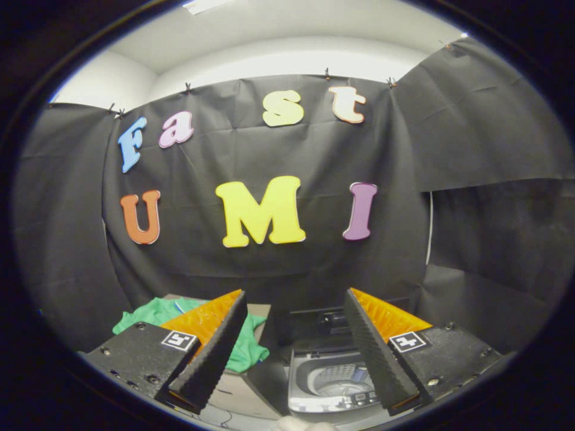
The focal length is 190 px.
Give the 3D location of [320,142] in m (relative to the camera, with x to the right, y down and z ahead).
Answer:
(0.135, -0.361, 0.764)

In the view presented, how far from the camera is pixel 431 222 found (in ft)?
2.35

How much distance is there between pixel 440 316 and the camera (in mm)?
552

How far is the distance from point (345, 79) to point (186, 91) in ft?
2.93

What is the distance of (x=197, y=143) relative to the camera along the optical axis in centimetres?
76.9

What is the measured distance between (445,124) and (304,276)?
3.263ft

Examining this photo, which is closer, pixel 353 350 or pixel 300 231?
pixel 353 350

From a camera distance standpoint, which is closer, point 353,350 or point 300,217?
point 353,350

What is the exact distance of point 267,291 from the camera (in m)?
0.83

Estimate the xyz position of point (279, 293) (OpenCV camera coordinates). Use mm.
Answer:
(-43, 419, 837)

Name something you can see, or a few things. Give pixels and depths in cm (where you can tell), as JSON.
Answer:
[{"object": "small grey top-loading washing machine", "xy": [325, 383]}, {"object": "green garment", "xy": [154, 312], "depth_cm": 34.7}]

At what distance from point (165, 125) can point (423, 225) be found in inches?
56.29

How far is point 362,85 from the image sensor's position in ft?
2.45

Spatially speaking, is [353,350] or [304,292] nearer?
[353,350]

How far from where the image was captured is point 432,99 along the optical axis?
493mm

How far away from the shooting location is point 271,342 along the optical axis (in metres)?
0.42

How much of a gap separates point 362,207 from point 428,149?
0.45 meters

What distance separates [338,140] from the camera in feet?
2.49
